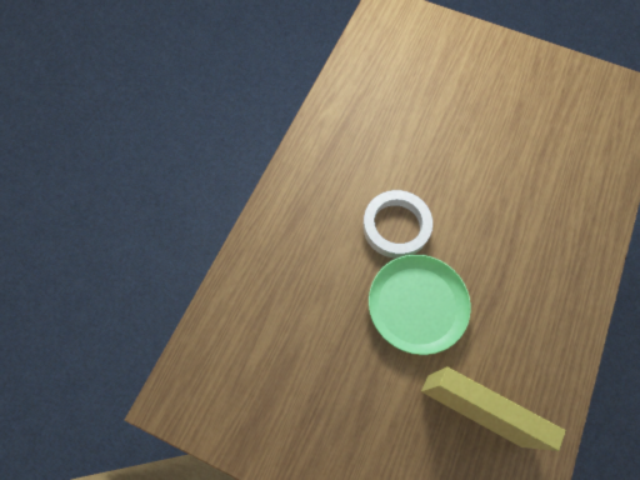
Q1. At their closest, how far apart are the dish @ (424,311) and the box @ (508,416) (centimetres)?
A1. 2.7

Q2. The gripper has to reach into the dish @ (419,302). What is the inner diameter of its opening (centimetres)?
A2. 14.6

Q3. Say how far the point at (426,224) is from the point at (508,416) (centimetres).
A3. 30.0

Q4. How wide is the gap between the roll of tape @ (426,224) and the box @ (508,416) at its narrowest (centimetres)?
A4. 17.9

